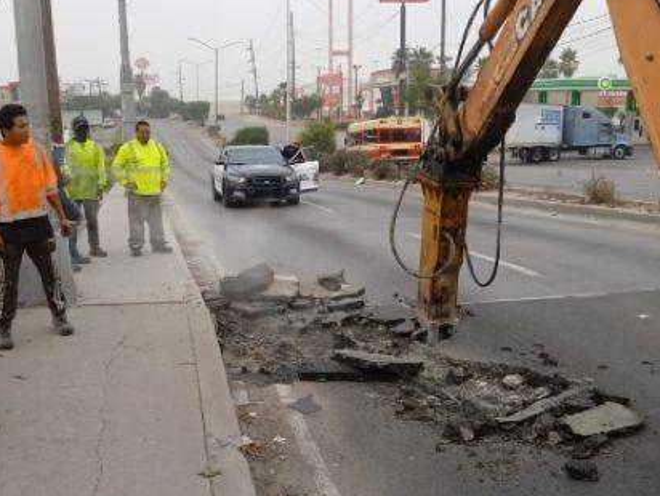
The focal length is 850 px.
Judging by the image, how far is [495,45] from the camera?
5482 mm

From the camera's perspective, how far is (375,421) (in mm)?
5505

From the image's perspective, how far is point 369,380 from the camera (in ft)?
20.7

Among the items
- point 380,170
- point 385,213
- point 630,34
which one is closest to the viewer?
point 630,34

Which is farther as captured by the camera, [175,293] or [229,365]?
[175,293]

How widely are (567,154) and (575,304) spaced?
42082 millimetres

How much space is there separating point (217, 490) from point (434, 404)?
81.1 inches

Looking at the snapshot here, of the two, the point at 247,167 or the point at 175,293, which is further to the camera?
the point at 247,167

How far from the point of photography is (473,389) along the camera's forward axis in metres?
5.88

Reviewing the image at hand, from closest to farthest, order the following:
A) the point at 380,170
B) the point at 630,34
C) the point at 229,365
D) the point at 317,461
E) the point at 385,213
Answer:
1. the point at 630,34
2. the point at 317,461
3. the point at 229,365
4. the point at 385,213
5. the point at 380,170

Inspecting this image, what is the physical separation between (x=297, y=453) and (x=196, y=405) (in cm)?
75

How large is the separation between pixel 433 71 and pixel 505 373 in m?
62.4

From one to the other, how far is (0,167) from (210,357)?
2.14 meters

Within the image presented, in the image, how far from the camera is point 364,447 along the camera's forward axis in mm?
5090

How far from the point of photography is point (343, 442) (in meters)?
5.17

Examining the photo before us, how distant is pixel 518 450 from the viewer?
4898mm

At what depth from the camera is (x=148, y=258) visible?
11352 millimetres

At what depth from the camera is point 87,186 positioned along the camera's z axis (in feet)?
35.6

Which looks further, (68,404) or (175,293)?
(175,293)

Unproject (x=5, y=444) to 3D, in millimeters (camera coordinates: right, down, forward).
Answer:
(-1785, 1081, 4671)

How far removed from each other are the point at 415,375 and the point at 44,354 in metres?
2.81

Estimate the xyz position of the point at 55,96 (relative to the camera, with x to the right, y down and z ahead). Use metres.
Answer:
(-3.81, -2.10, 11.92)

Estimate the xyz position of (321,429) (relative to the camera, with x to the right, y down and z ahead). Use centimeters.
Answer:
(-6, 116, 540)
